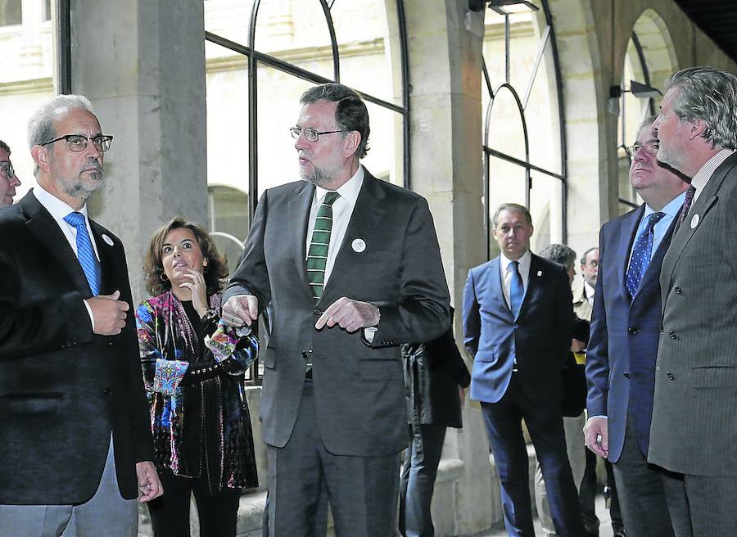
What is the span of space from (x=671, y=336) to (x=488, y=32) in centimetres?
723

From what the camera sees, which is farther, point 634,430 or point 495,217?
point 495,217

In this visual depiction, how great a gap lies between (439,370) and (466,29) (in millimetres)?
2906

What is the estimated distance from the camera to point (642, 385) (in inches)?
148

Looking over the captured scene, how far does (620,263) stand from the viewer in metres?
3.95

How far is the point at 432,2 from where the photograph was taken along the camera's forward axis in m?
7.43

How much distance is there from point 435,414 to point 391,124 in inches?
97.7

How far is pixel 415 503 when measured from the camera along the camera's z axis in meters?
5.93

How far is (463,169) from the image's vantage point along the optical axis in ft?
24.8

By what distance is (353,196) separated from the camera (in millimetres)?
3223

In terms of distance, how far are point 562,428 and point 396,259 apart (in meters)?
3.17

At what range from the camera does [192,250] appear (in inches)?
170

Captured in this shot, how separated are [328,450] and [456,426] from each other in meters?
2.99

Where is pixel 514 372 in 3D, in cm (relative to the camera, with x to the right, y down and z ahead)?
(80, 57, 595)

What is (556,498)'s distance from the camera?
19.7 ft

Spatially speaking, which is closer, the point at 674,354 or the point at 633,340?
the point at 674,354

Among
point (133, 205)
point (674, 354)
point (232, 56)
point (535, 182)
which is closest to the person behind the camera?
point (674, 354)

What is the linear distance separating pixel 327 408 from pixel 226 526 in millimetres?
1285

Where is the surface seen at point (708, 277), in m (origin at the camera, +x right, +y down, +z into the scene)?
(0.90, 0.03, 2.88)

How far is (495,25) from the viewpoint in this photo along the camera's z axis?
9789 mm

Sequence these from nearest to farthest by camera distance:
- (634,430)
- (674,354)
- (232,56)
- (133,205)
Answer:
(674,354)
(634,430)
(133,205)
(232,56)

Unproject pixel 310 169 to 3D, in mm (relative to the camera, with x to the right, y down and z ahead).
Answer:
(-170, -294, 3203)

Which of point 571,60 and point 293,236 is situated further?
point 571,60
